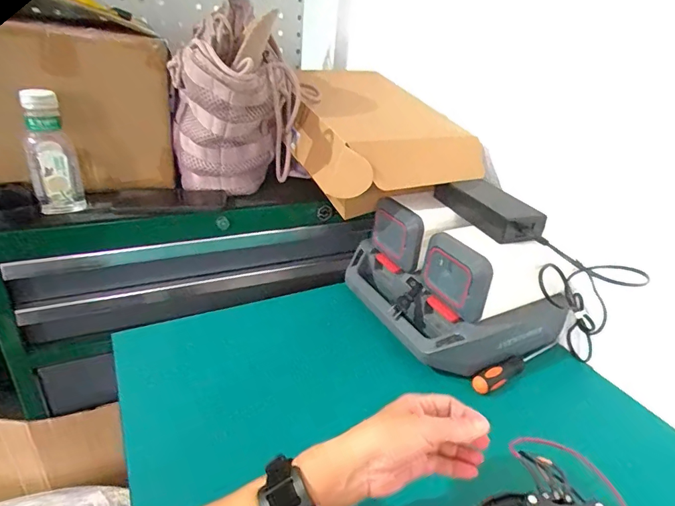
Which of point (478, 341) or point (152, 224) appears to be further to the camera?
point (152, 224)

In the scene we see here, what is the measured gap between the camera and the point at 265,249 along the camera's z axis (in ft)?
2.493

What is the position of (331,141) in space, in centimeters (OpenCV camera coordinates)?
(-0.9, -16.6, 64.3)

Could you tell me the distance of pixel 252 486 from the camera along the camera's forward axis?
13.24 inches

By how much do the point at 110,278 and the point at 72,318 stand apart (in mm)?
82

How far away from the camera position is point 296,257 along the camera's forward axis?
80.0cm

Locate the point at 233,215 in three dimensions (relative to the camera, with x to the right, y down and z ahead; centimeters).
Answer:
(-16.2, -5.9, 67.4)

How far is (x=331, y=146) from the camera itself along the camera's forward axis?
2.132ft

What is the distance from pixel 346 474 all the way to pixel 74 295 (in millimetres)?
514

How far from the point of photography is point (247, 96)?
1.922 ft

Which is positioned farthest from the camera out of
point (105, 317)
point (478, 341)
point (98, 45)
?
point (105, 317)

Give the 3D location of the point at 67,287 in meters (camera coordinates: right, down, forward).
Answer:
(-0.391, 0.050, 0.634)

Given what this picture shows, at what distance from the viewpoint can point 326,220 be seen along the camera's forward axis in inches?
30.47

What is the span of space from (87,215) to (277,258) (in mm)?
304

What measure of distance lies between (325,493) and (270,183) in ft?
1.789

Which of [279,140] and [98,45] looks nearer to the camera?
[98,45]

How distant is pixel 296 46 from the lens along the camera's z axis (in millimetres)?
1064

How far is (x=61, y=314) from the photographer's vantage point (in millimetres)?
648

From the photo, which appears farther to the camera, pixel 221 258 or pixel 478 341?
pixel 221 258

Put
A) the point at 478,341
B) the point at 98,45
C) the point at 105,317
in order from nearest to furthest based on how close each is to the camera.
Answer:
the point at 478,341, the point at 98,45, the point at 105,317

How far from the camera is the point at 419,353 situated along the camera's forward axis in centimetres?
57.8

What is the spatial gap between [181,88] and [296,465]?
0.553 meters

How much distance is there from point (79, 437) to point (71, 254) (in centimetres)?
34.8
